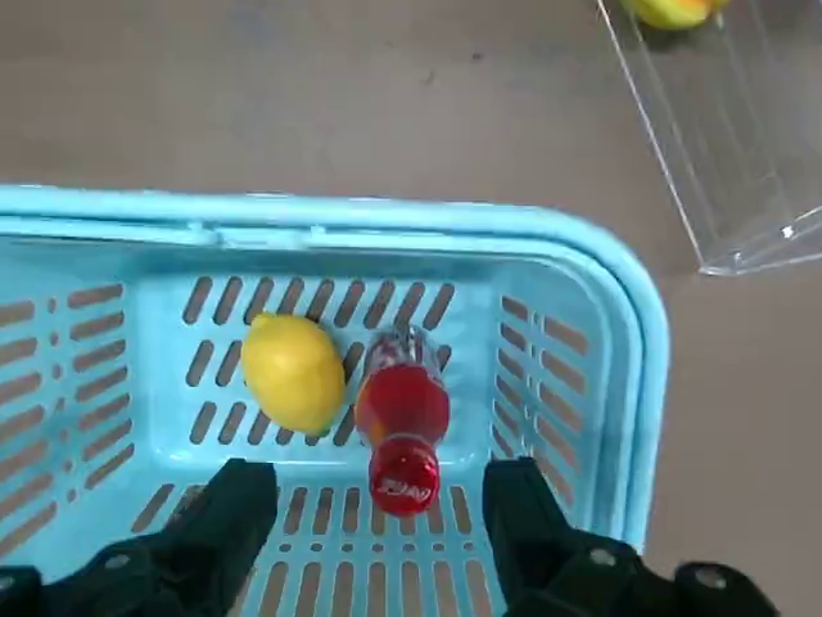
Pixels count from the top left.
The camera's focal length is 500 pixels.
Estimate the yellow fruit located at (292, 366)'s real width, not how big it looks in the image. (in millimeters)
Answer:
around 64 mm
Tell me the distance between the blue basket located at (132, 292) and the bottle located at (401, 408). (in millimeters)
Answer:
around 226 mm
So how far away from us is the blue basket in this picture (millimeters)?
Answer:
around 343 mm
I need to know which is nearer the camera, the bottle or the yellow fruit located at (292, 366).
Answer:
the bottle
